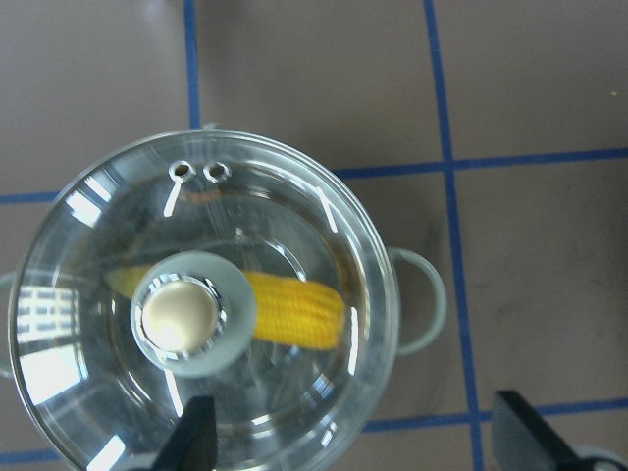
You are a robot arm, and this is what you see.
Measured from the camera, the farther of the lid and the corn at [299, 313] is the corn.
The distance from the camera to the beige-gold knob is 0.220m.
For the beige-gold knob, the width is 0.036m.
